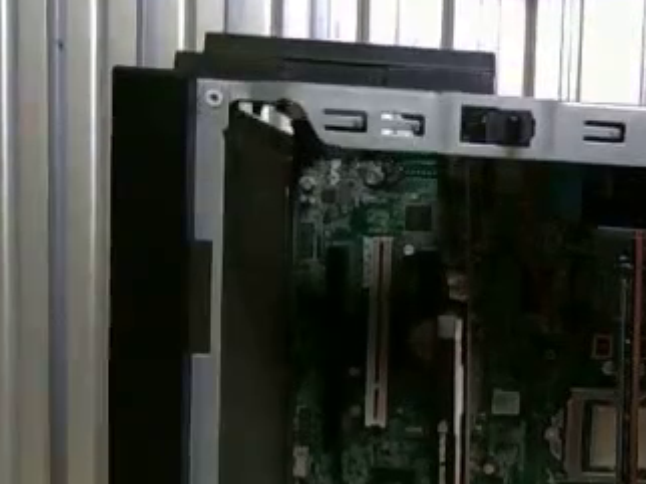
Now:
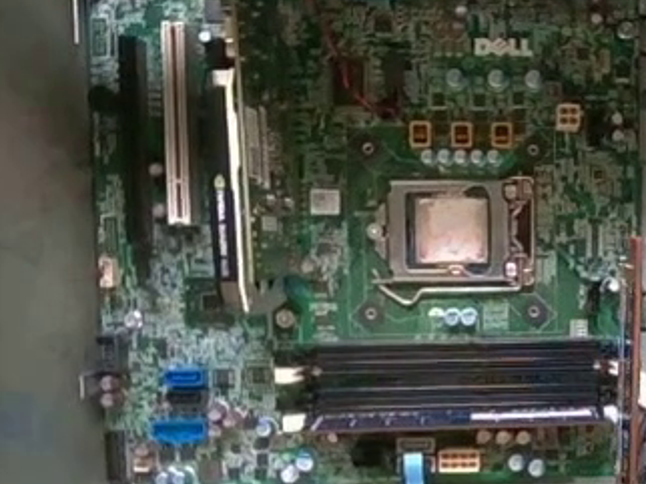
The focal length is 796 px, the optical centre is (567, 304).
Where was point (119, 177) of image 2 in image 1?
[316, 372]
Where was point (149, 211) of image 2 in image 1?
[346, 409]
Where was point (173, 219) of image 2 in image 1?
[369, 421]
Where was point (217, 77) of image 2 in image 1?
[445, 325]
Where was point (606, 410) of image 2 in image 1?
out of view
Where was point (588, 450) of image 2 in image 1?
out of view
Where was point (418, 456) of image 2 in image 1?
out of view
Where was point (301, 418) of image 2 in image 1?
out of view
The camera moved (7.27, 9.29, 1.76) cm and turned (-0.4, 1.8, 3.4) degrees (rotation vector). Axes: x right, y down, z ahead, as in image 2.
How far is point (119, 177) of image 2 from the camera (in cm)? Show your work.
In image 1: (316, 372)
Lens distortion: small
Corrected for the turn = (316, 372) rotated by (0.4, -1.8, -3.4) degrees = (293, 383)
Parallax in y = 383 - 177 = 206 px
Pixels from centre = 383 - 304 = 79 px
Depth = (focal length · move down - pixels from centre · move ahead) / parallax = (796 · 9.29 - 79 · 1.76) / 206 = (7394.84 - 139.04) / 206 = 7255.8 / 206 = 35.2 cm
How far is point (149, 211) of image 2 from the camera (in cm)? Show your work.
In image 1: (346, 409)
Lens distortion: small
Corrected for the turn = (346, 409) rotated by (0.4, -1.8, -3.4) degrees = (326, 418)
Parallax in y = 418 - 211 = 207 px
Pixels from centre = 418 - 304 = 114 px
Depth = (focal length · move down - pixels from centre · move ahead) / parallax = (796 · 9.29 - 114 · 1.76) / 207 = (7394.84 - 200.64) / 207 = 7194.2 / 207 = 34.8 cm
